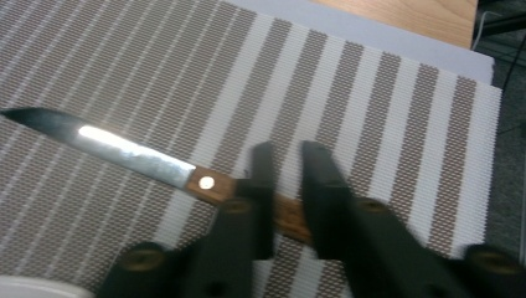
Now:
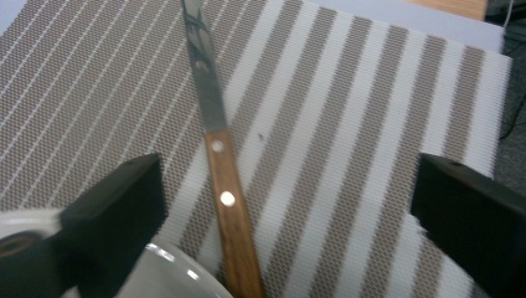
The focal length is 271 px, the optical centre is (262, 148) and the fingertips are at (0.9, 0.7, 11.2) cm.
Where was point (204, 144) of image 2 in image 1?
[185, 192]
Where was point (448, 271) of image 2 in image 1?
out of view
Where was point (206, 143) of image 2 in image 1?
[188, 190]
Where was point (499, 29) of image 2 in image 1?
[490, 60]
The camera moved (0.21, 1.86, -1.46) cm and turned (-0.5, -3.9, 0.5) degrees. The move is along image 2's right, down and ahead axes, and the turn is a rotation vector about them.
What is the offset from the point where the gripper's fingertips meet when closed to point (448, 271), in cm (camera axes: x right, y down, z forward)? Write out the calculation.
In image 1: out of view, so can't triangulate
Estimated depth ≈ 13.3 cm
Right of the camera = (x - centre x) · depth / focal length = (448 - 262) · 13.3 / 271 = 9.1 cm
Down from the camera = (y - centre y) · depth / focal length = (271 - 148) · 13.3 / 271 = 6.0 cm
From the fingertips = (right, down, depth) - fingertips = (9.1, 6.0, 13.3) - (0.9, 0.7, 11.2) = (8.2, 5.3, 2.1) cm
Between the fingers? no
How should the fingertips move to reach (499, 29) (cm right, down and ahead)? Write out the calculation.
In image 1: (490, 60)
Lens distortion: small
With the camera's turn undone = (490, 60) rotated by (0.5, 3.9, -0.5) degrees = (523, 50)
Parallax in x = 523 - 499 = 24 px
Pixels from centre = 523 - 262 = 261 px
Depth = (focal length · move right - pixels from centre · move ahead) / parallax = (271 · 0.21 - 261 · (-1.46)) / 24 = (56.91 - (-381.06)) / 24 = 437.97 / 24 = 18.2 cm
Right of the camera ≈ 16.1 cm
Down from the camera ≈ -8.1 cm
From the fingertips = (right, down, depth) - fingertips = (16.1, -8.1, 18.2) - (0.9, 0.7, 11.2) = (15.2, -8.8, 7.0) cm
Between the fingers? no
